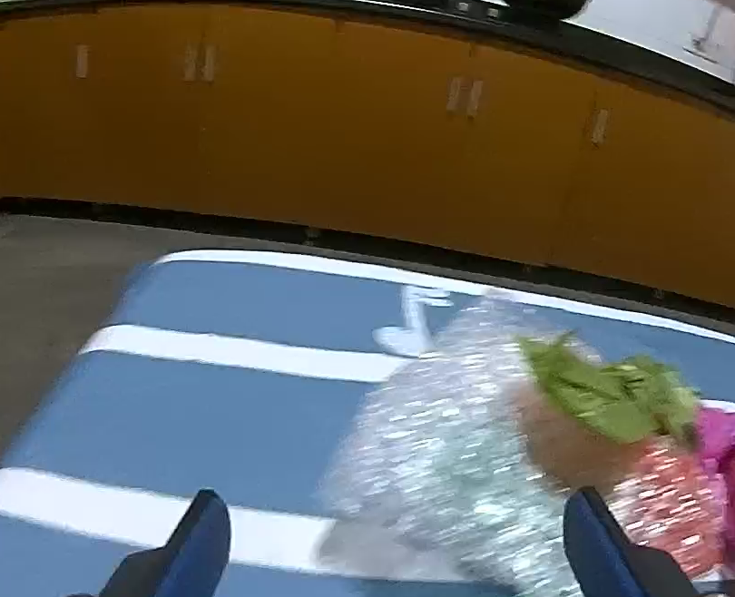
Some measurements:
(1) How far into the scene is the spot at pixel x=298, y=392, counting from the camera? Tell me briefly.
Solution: Maybe 0.29 m.
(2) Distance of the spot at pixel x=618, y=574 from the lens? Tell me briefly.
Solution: Somewhere near 0.08 m.
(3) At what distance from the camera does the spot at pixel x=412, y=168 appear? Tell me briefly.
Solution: Close to 1.55 m.
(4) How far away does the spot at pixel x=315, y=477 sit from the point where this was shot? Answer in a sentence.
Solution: I'd estimate 0.24 m.
